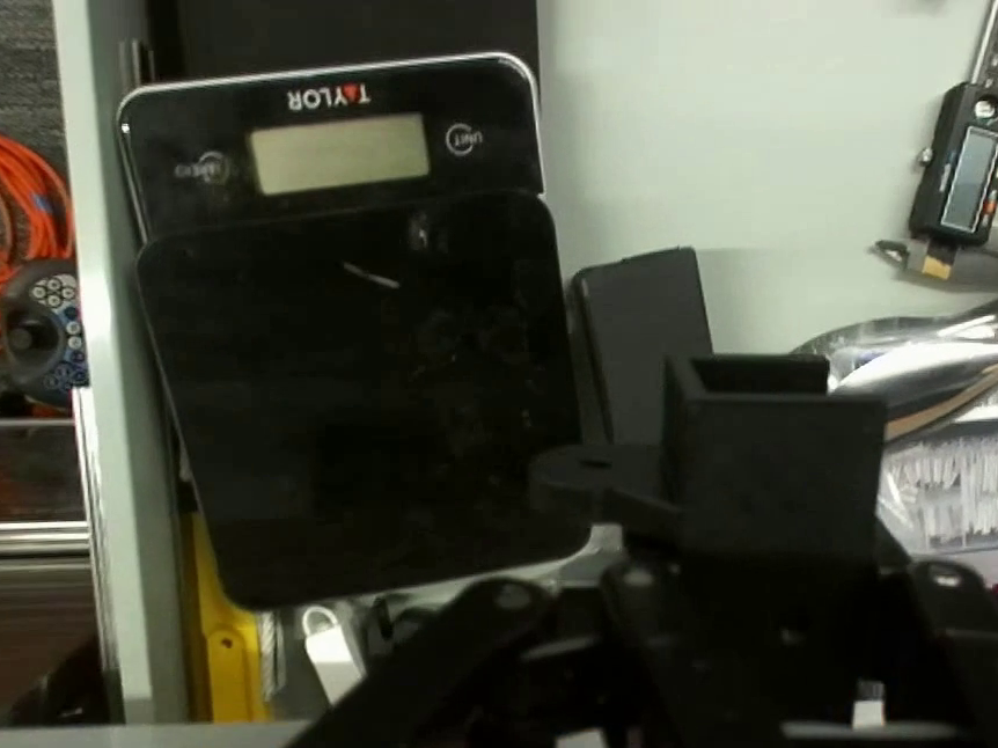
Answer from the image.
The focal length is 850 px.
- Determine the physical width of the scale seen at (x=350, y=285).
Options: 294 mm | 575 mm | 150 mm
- 150 mm
